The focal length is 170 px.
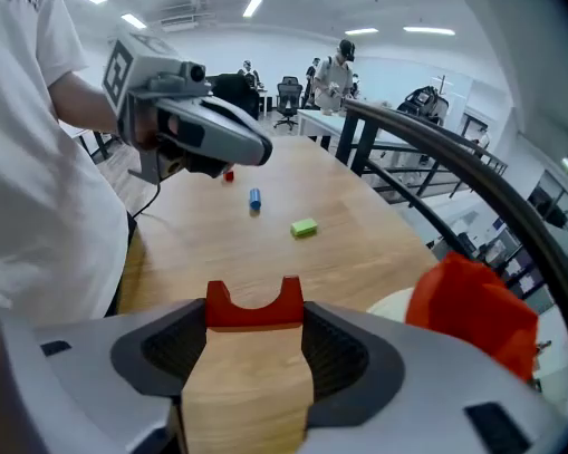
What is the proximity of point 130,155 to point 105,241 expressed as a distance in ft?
11.83

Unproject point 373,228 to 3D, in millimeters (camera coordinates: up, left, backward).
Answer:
(-4, -257, -472)

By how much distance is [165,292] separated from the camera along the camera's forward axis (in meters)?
0.27

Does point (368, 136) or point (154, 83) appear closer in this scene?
point (154, 83)

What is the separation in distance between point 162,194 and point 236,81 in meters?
1.03

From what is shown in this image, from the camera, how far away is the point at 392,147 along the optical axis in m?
1.00

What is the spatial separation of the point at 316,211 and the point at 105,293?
54.6cm

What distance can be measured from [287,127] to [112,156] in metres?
4.07

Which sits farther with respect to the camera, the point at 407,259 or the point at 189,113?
the point at 407,259

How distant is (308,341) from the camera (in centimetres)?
8.4

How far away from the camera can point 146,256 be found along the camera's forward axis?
31.7 centimetres

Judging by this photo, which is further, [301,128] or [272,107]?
[272,107]

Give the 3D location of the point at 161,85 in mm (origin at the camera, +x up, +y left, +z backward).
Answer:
(129, 104, -98)

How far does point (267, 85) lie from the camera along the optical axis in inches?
166.21

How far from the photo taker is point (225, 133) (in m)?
0.11

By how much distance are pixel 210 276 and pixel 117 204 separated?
292mm

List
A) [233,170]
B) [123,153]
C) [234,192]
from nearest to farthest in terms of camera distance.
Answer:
[234,192] < [233,170] < [123,153]

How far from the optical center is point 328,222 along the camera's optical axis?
0.46 metres

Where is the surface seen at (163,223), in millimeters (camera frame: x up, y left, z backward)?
(8, 326, -388)

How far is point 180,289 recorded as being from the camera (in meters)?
0.29

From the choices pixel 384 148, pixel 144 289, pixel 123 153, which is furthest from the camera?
pixel 123 153

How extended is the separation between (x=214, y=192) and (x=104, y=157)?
420.3 cm

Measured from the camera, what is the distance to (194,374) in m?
0.20
